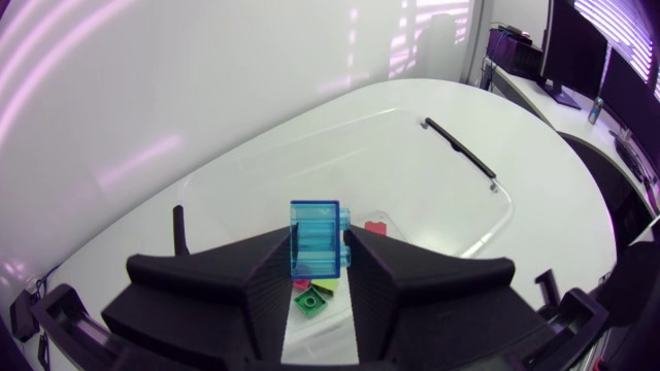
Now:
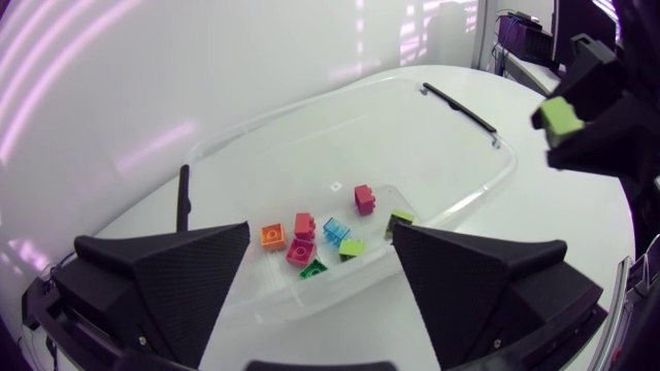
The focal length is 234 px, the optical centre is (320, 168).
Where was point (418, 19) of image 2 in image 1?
[409, 31]
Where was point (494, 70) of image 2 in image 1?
[480, 82]
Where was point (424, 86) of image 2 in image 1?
[425, 121]
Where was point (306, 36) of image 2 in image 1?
[297, 48]
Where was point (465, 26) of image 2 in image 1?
[455, 38]
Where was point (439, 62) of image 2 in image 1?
[428, 75]
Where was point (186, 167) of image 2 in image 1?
[179, 207]
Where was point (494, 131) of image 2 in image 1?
[494, 176]
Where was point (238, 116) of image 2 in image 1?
[224, 130]
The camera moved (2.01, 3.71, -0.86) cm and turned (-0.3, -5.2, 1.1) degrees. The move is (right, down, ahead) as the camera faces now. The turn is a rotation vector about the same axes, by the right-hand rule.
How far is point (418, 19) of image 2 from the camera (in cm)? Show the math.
In image 1: (409, 31)
Lens distortion: too large to triangulate
Depth by eye ≈ 68.3 cm
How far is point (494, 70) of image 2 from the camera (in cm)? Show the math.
In image 1: (480, 82)
Lens distortion: too large to triangulate
Depth by eye ≈ 107.4 cm
